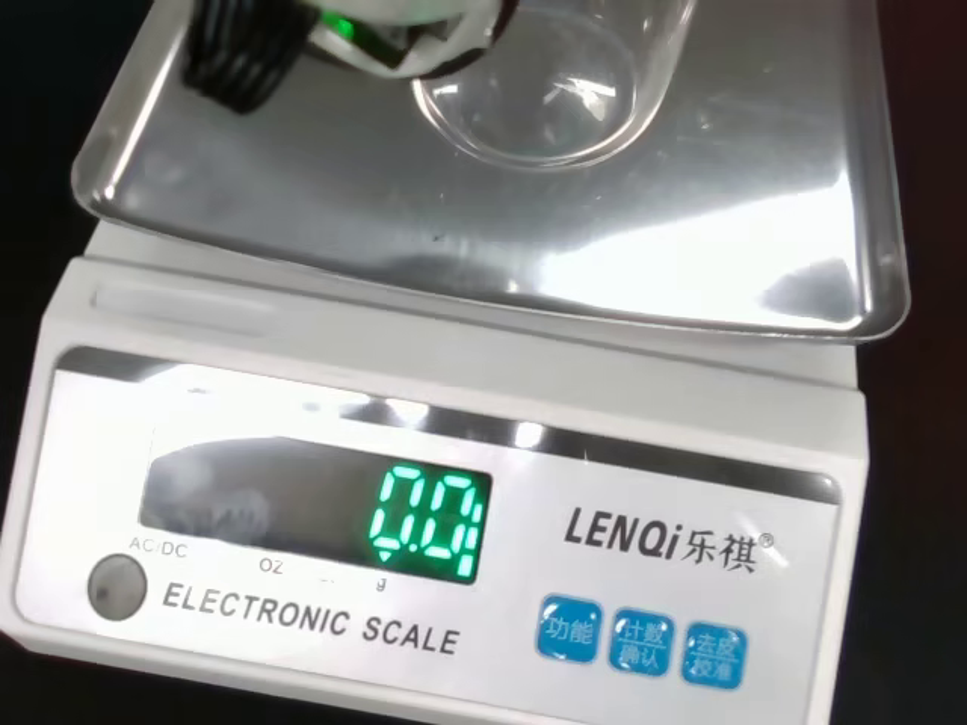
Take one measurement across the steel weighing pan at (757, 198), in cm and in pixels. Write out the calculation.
Actual size ≈ 19.5 cm
Edge pixels: (73, 171), (895, 171)
Apparent size = 895 − 73 = 822 px
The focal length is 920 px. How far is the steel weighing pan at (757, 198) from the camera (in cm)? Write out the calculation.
Distance = focal length × actual size ÷ apparent size = 920 × 19.5 ÷ 822 = 21.8 cm
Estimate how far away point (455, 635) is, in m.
0.207
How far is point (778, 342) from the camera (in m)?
0.222
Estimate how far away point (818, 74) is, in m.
0.246
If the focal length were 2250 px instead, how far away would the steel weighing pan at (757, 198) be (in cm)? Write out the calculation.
Distance = focal length × actual size ÷ apparent size = 2250 × 19.5 ÷ 822 = 53.4 cm
